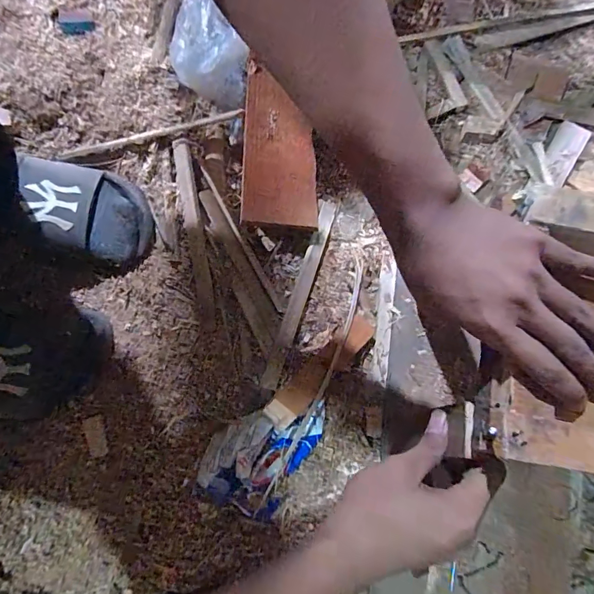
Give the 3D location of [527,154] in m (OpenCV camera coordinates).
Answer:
(0.288, -0.177, 0.505)

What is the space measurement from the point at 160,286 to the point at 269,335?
143 millimetres

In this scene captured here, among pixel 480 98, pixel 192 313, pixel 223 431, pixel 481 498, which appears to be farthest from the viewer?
pixel 480 98

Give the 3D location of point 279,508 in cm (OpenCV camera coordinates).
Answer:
(-1.9, 22.8, 43.6)

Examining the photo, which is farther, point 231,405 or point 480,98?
point 480,98

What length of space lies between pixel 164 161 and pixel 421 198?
35.1cm

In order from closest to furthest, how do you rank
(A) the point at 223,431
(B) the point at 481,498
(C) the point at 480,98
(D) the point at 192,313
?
1. (B) the point at 481,498
2. (A) the point at 223,431
3. (D) the point at 192,313
4. (C) the point at 480,98

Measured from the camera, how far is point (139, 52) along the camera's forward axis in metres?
0.519

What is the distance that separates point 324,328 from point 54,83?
461 millimetres

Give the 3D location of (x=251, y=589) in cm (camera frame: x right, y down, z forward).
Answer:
(-2.7, 17.4, 24.1)

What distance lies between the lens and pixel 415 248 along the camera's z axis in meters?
0.273

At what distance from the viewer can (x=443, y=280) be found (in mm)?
267

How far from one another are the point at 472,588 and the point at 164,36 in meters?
0.724

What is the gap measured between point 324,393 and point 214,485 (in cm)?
14.9

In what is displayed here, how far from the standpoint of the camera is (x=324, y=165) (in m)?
0.504

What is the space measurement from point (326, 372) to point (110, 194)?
1.077 ft

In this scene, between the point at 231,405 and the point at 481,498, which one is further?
the point at 231,405

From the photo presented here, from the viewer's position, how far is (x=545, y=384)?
0.838 feet

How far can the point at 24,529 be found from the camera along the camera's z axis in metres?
0.428

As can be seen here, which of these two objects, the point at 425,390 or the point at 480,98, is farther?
the point at 480,98

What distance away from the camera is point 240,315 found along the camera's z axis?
1.550 ft

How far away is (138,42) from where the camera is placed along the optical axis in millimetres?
531

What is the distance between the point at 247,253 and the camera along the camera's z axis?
0.479 metres
